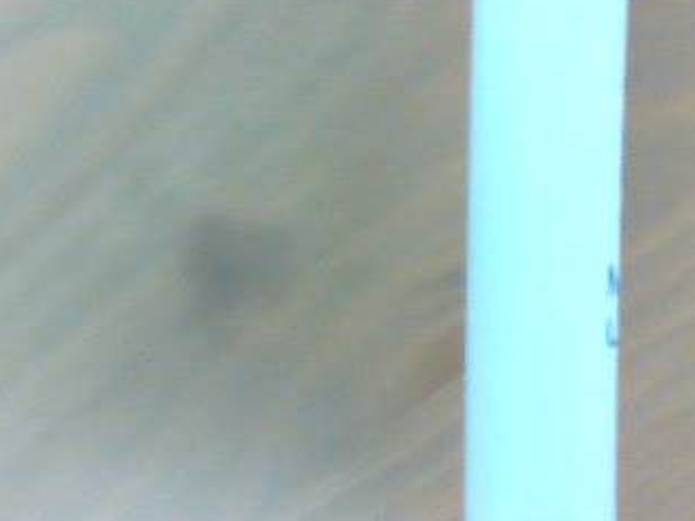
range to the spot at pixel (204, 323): 17cm
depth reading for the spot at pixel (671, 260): 17cm
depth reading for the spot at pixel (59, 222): 17cm
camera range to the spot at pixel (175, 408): 17cm
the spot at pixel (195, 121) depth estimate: 17cm
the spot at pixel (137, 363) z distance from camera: 17cm
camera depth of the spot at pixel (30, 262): 17cm
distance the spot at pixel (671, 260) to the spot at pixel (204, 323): 6cm
